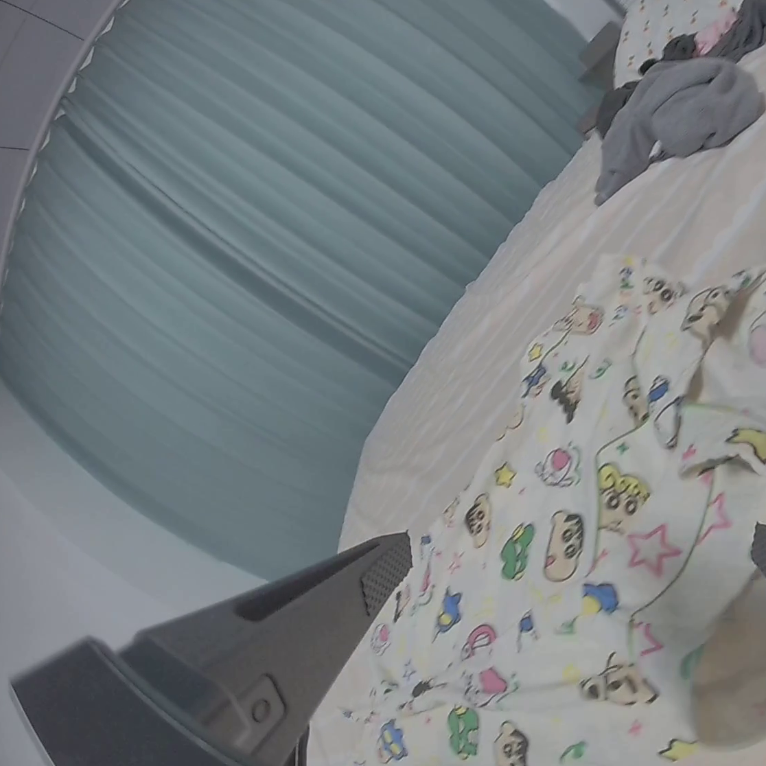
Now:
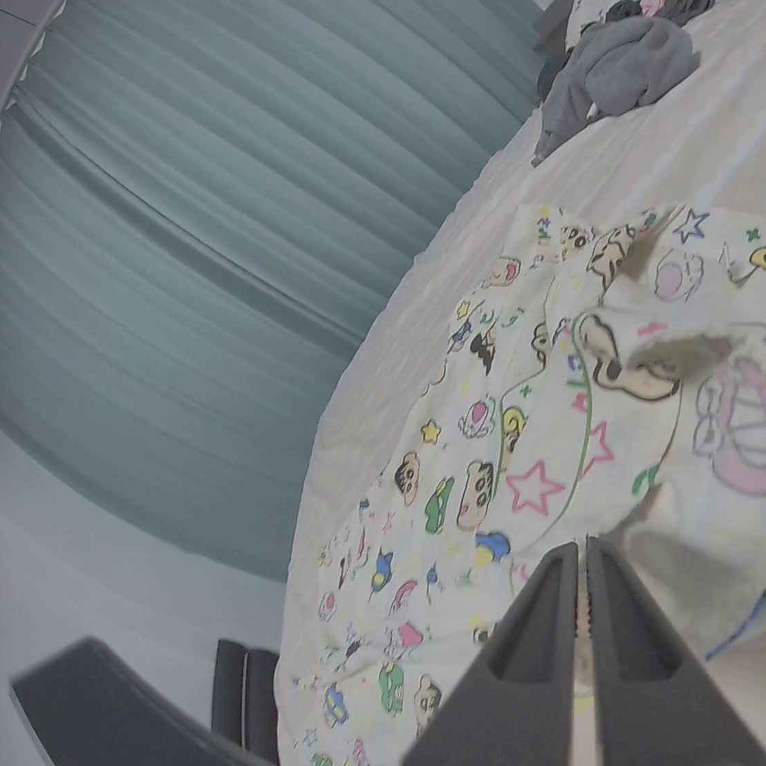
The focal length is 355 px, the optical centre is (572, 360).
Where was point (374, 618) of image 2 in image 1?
[440, 658]
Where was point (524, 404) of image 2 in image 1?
[621, 462]
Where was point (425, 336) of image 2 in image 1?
[486, 371]
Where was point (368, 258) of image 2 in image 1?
[418, 284]
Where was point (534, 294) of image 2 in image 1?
[620, 346]
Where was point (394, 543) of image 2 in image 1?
[463, 584]
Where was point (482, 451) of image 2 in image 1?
[568, 502]
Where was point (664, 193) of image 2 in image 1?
[747, 248]
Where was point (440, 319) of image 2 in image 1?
[503, 355]
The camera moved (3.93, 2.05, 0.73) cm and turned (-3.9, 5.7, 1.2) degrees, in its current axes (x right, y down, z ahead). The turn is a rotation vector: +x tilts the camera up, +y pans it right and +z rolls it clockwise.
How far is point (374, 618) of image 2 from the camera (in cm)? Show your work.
Match in image 1: (440, 658)
Lens distortion: too large to triangulate
Depth ≈ 25.3 cm
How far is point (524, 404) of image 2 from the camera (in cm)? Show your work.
Match in image 1: (621, 462)
Lens distortion: small
Without the rotation = (621, 462) rotated by (3.9, -5.7, -1.2) degrees = (587, 435)
Disparity in x = 587 - 524 = 63 px
Pixels from centre = 587 - 572 = 15 px
Depth = (focal length × move right - pixels from centre × move ahead) / disparity = (355 × 3.93 - 15 × 0.73) / 63 = (1395.15 - 10.95) / 63 = 1384.2 / 63 = 22.0 cm
